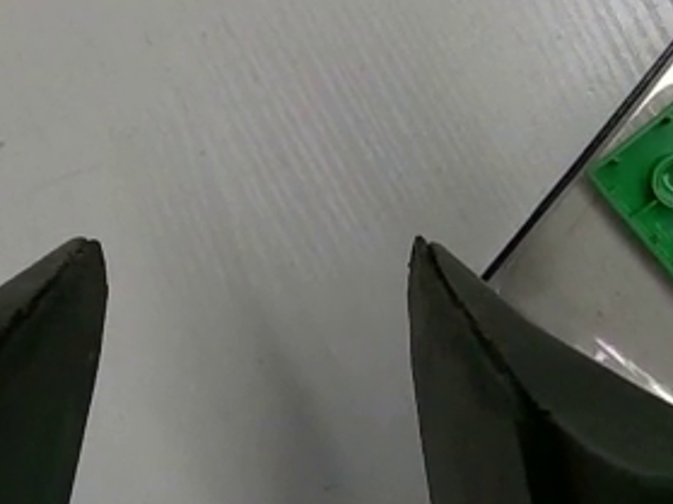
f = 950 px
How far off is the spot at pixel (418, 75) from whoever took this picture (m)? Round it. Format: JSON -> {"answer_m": 0.26}
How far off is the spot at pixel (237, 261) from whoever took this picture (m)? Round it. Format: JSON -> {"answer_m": 0.28}
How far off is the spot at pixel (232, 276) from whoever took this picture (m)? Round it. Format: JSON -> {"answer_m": 0.29}
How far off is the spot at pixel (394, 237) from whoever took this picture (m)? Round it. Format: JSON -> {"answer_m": 0.27}
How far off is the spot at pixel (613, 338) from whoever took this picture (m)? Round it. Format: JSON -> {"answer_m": 0.26}
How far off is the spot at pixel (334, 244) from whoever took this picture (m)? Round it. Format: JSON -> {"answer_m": 0.28}
